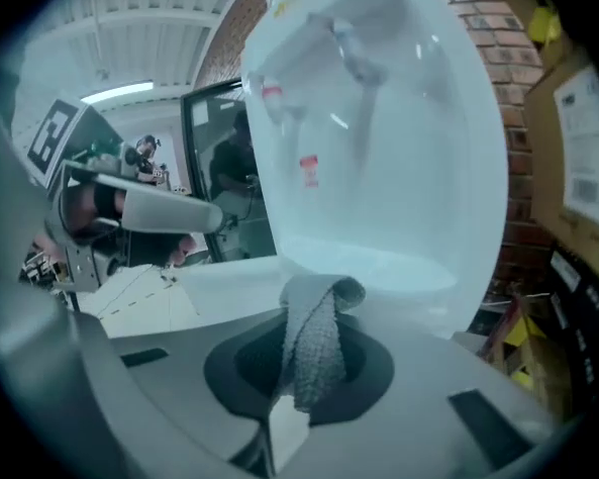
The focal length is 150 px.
At what distance from the camera does point (343, 345) appear? No need to be exact. Tell me briefly. Somewhere near 73 mm.
What's the distance to the grey cloth from the camera position? No need to be exact. Tell me briefly. I'd estimate 80 mm.
Distance between point (409, 123) and point (290, 318) please
No need to be exact. Tell me briefly. Straight line: 189 mm.
